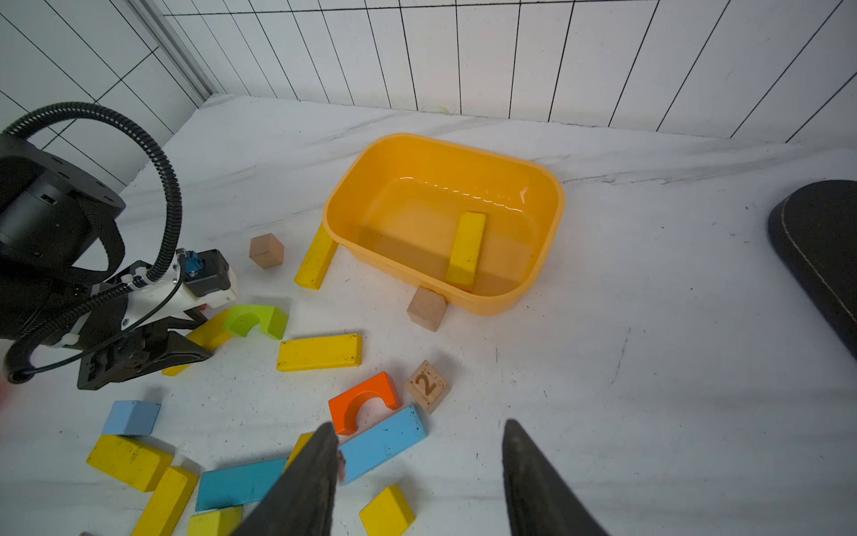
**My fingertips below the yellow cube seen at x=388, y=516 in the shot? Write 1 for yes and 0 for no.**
0

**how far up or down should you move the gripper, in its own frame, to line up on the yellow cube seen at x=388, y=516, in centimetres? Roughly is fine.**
18 down

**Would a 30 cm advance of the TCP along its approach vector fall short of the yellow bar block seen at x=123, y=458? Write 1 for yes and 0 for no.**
0

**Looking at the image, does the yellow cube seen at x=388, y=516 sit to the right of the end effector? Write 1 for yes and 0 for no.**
0

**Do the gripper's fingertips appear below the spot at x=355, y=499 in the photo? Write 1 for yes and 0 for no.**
0

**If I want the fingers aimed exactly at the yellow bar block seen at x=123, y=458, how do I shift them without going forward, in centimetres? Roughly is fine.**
30 left / 21 down

